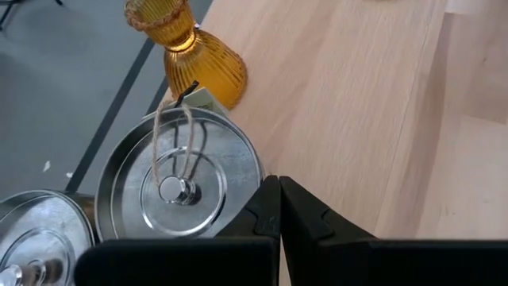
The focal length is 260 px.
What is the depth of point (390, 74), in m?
0.200
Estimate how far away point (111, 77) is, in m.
1.552
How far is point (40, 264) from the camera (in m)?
0.113
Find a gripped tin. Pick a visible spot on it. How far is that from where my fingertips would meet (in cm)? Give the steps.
Where the fingertips would meet: pixel (279, 190), depth: about 11.0 cm
Gripped tin: pixel (144, 210), depth: about 11.0 cm
Forward = object depth - fingertip depth = 11.0 - 11.0 = 0.0 cm
Right of the fingertips: about -5.8 cm
Down from the fingertips: about 0.9 cm
Distance = sqrt(forward^2 + right^2 + down^2) = sqrt(0.0^2 + (-5.8)^2 + 0.9^2) = 5.9 cm
